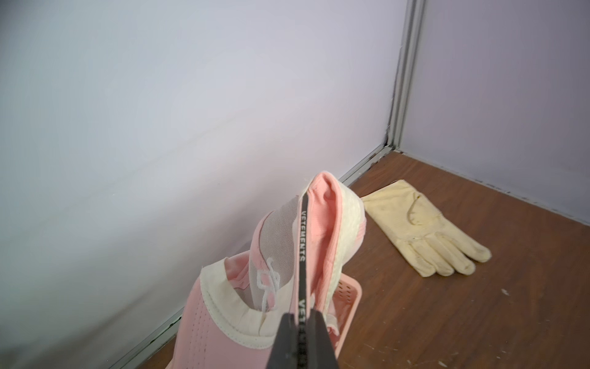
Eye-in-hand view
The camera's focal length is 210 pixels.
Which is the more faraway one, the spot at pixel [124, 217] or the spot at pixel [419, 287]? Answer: That's the spot at pixel [419, 287].
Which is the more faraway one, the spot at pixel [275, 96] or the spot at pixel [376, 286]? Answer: That's the spot at pixel [376, 286].
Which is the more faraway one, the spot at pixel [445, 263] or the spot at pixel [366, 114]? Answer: That's the spot at pixel [366, 114].
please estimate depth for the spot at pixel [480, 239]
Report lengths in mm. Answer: Looks like 414 millimeters.
